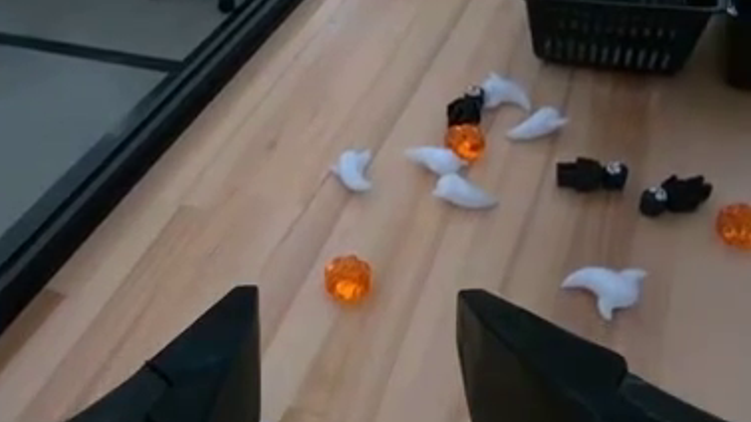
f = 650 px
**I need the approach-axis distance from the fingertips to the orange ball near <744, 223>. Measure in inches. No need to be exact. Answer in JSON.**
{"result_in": 7}

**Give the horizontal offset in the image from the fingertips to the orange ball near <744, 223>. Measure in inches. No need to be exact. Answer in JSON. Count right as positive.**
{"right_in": 7}

